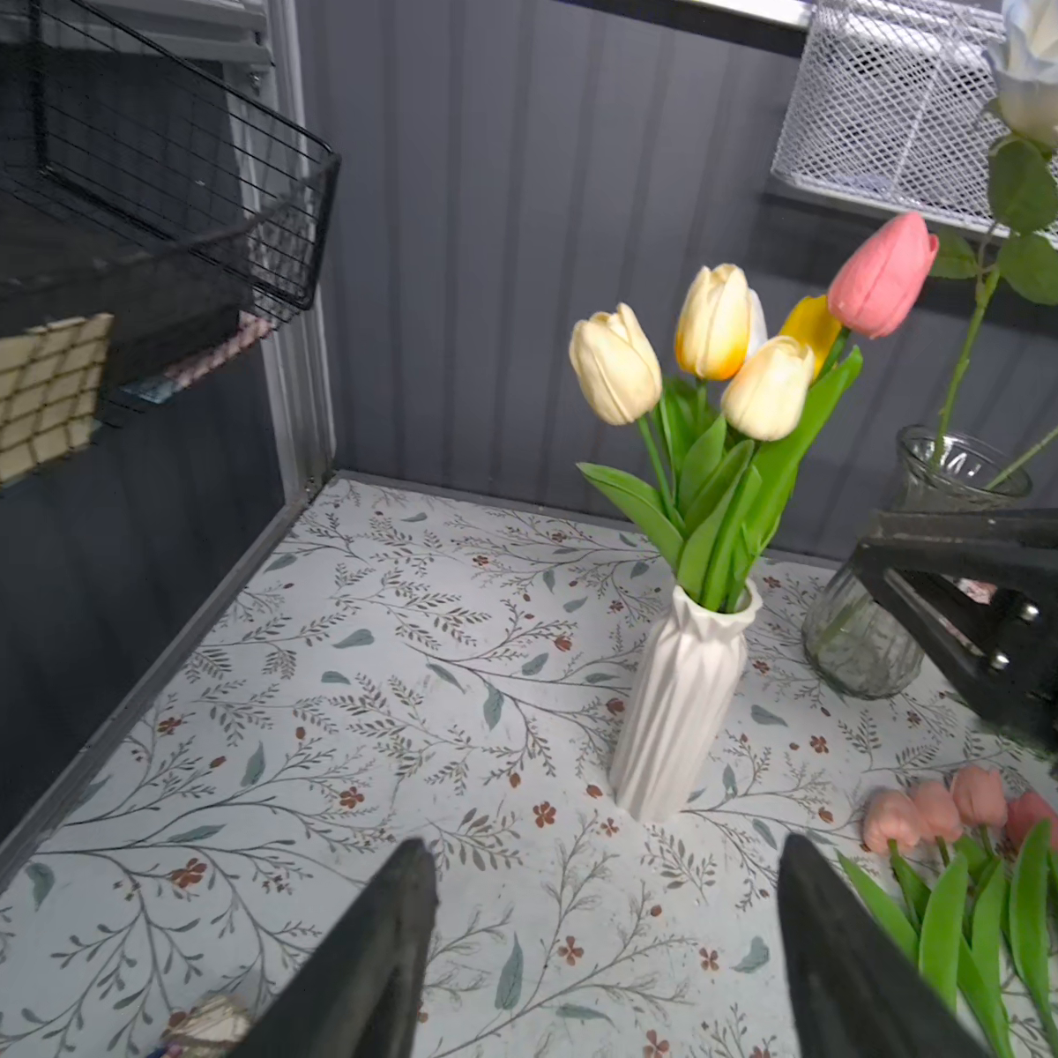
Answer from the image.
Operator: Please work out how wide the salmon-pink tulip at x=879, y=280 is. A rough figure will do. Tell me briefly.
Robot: Looks like 0.03 meters.
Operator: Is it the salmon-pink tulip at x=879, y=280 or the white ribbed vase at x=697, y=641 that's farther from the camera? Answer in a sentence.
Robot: It would be the white ribbed vase.
